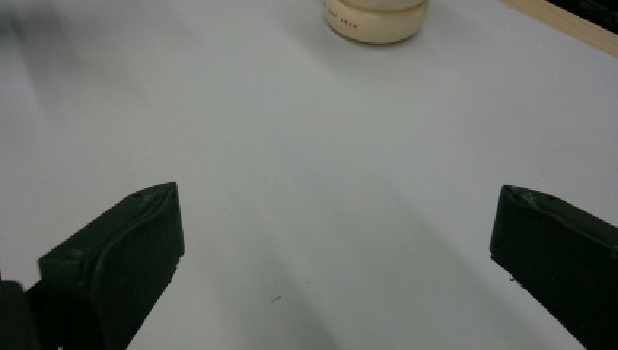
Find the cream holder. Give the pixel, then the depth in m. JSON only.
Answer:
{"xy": [375, 21], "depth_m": 0.279}

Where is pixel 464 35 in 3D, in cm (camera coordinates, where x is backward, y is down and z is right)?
(-31.7, -14.0, 15.7)

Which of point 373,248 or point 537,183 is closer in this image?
point 373,248

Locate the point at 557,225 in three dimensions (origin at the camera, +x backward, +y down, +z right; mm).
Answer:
(-70, 11, 55)

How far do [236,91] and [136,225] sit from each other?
0.217 metres

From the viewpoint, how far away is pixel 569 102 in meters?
0.264

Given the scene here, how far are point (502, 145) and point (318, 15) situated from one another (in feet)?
0.729

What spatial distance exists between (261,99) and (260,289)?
5.94 inches

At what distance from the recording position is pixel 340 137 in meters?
0.237

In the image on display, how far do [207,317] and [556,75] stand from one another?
1.126 feet

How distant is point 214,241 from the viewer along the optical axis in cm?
18.9

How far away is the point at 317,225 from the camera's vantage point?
19.6 cm

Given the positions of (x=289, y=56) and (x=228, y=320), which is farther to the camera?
(x=289, y=56)

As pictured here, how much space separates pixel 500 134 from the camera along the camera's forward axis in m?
0.242

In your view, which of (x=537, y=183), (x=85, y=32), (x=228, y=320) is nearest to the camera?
(x=228, y=320)

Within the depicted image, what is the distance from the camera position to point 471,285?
6.97 inches

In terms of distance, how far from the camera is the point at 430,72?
0.929 ft

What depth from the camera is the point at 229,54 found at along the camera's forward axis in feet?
0.960
